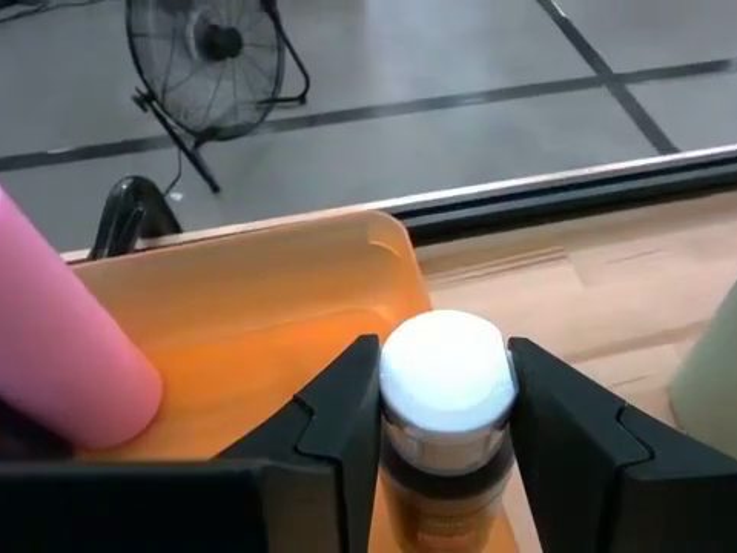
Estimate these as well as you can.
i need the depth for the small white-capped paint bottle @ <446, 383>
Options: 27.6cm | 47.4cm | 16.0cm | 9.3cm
9.3cm
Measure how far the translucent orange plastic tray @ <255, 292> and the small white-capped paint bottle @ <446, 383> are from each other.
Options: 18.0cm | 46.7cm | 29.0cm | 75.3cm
18.0cm
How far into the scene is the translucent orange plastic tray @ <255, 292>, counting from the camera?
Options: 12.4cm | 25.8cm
25.8cm
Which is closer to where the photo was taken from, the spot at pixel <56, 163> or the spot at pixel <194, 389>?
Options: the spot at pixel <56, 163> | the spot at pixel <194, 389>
the spot at pixel <194, 389>
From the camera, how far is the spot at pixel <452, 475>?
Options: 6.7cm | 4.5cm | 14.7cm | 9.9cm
9.9cm
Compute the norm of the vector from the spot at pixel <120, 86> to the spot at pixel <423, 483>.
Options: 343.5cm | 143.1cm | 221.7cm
221.7cm
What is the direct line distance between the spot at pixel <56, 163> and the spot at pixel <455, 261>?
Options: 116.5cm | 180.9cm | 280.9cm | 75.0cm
180.9cm
